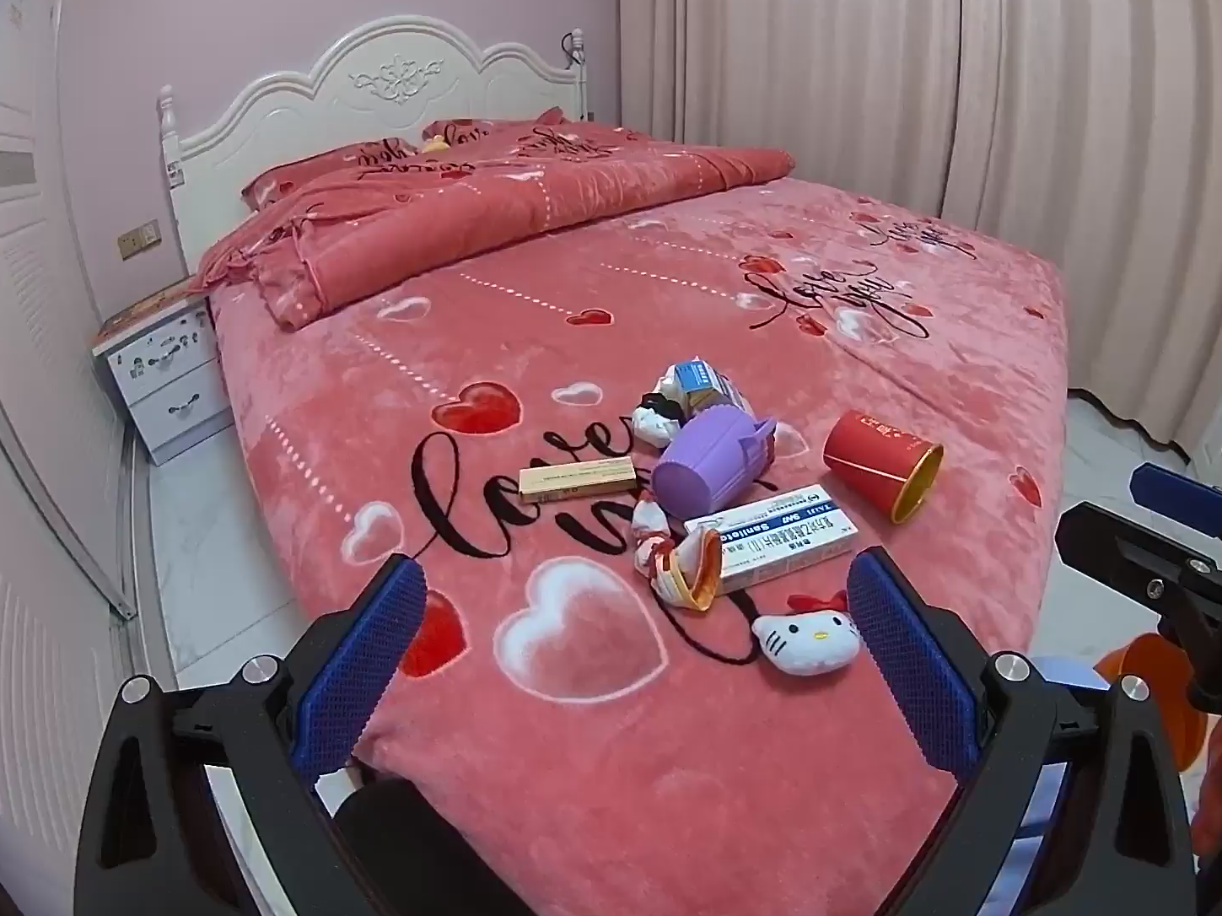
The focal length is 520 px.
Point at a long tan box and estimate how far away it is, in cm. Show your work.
Pixel: (577, 480)
Edges: (518, 487), (636, 473)
Span in the image = √((636 − 518)² + (487 − 473)²) = 119 px
Physical span ≈ 9.0 cm
Distance from the camera = focal length × physical span / span in the image = 520 × 9.0 / 119 = 39.3 cm
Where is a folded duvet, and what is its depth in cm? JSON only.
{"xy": [503, 212], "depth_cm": 89.9}
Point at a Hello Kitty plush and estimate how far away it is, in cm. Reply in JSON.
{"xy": [807, 638], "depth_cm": 25.2}
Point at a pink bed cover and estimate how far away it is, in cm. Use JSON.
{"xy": [605, 735], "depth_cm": 23.6}
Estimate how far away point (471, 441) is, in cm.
44.8
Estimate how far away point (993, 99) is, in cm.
114.1
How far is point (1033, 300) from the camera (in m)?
0.80
